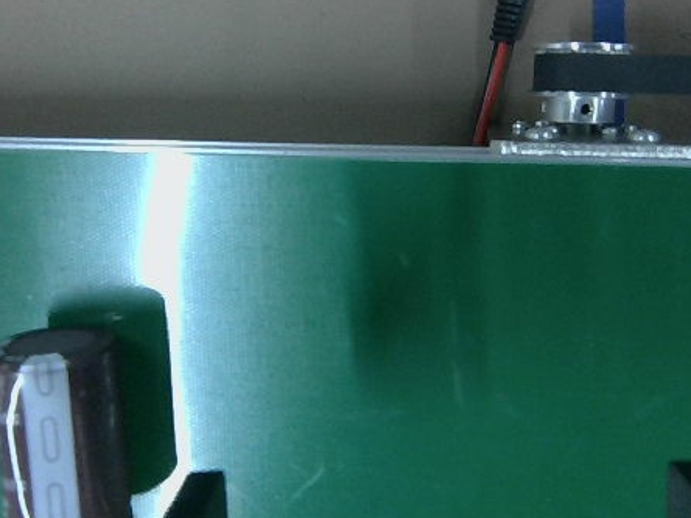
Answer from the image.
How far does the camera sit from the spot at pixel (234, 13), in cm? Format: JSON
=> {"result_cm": 23.5}
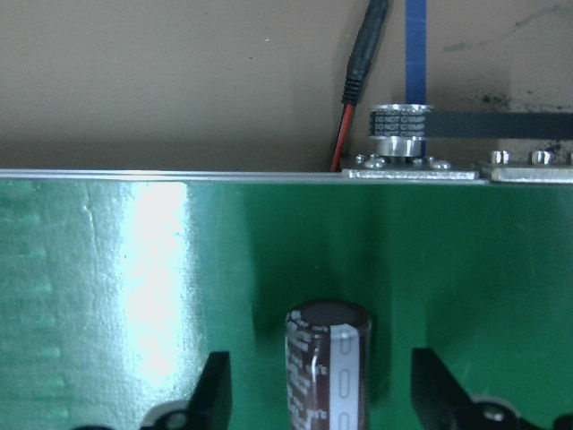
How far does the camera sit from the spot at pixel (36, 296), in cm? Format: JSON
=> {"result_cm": 17.4}
